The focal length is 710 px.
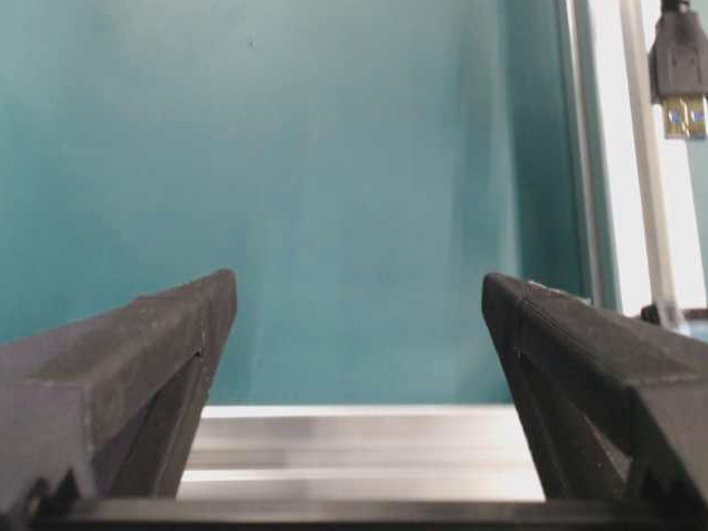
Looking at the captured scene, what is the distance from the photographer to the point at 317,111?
26.4cm

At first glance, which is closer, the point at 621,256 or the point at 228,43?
the point at 621,256

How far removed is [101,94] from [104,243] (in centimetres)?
5.7

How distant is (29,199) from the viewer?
0.247 m

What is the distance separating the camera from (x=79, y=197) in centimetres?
24.8

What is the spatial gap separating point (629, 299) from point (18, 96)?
0.224 meters

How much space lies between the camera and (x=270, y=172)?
25.6cm

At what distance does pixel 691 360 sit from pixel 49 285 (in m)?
0.205

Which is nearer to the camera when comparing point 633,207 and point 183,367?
point 183,367

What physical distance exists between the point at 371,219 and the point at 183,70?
9.0 cm

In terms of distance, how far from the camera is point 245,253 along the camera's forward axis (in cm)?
24.8

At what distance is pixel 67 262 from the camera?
9.54 inches

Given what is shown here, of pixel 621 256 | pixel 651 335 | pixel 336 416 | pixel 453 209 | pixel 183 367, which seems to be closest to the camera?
pixel 651 335

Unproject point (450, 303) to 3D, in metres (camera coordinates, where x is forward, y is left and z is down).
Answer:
(0.249, -0.034, 0.013)

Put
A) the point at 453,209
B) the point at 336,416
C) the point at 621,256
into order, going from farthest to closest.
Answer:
the point at 453,209 → the point at 621,256 → the point at 336,416

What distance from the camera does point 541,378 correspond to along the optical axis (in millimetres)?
141

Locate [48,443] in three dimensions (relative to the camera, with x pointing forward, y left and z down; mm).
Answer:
(88, 38, 22)

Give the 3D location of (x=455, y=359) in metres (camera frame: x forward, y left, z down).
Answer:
(0.245, -0.035, 0.032)

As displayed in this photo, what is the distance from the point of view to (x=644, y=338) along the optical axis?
0.114 m

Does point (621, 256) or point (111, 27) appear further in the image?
point (111, 27)

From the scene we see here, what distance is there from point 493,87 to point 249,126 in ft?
0.307

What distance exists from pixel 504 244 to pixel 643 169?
0.053 meters

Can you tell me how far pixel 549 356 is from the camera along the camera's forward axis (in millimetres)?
127
